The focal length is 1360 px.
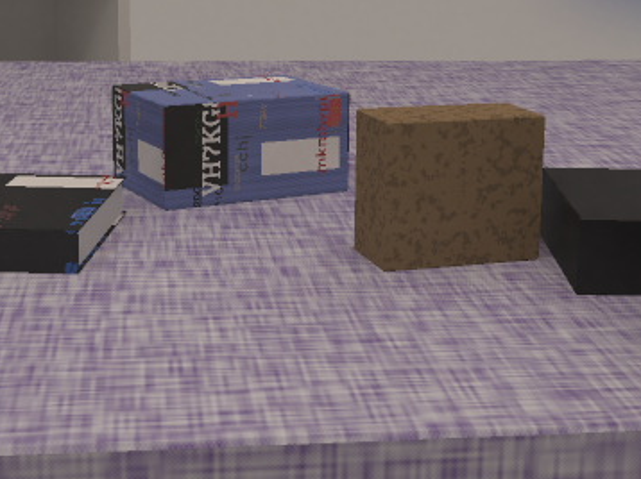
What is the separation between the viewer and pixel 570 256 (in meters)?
0.639

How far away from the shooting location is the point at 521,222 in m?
0.674

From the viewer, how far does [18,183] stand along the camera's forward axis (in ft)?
2.426

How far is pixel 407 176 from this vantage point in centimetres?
64.8

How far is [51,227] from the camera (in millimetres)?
646

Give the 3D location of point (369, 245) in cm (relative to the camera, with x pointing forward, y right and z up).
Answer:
(67.3, 2.4, -0.3)

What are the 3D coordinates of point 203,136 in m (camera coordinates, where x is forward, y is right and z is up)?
(0.772, -0.067, 0.058)

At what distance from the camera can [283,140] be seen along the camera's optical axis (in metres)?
0.797

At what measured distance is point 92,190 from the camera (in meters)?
0.725

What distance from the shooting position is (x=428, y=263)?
66.3cm
